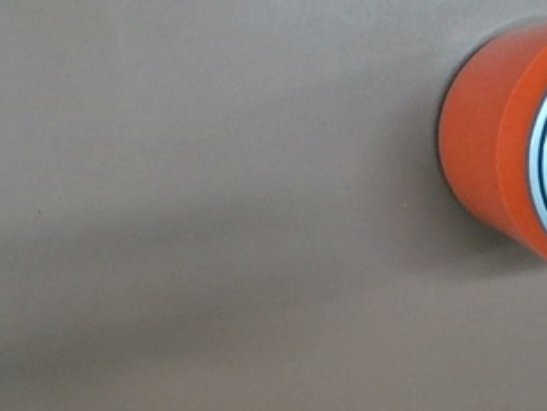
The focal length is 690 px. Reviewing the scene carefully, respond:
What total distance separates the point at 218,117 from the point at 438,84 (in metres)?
0.19

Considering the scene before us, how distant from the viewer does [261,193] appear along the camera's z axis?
0.61 m

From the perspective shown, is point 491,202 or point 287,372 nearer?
point 491,202

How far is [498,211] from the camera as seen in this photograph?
19.27 inches

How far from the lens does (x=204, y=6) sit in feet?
1.93

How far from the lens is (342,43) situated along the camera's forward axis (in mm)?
592

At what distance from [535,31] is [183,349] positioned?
15.80 inches

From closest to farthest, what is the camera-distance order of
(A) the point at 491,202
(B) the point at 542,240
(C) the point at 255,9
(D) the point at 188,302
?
(B) the point at 542,240 → (A) the point at 491,202 → (C) the point at 255,9 → (D) the point at 188,302

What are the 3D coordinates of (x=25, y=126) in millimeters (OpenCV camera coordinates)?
(-218, -69, 604)

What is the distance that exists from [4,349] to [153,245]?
0.586ft

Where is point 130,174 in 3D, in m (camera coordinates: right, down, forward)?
(-0.128, -0.027, 0.611)

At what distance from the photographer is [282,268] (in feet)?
2.05

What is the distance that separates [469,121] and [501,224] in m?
0.08

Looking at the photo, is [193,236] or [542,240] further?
[193,236]

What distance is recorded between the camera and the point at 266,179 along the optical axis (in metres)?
0.61

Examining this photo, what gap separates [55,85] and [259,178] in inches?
7.61

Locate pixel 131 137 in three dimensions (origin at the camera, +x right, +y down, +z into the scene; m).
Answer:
(-0.125, -0.059, 0.605)

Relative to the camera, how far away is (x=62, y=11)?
588 millimetres

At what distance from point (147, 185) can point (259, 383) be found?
214mm

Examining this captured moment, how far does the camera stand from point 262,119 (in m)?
0.60

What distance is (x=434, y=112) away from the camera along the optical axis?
601 mm

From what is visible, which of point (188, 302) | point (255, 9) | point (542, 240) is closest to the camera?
point (542, 240)

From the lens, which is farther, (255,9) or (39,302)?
(39,302)
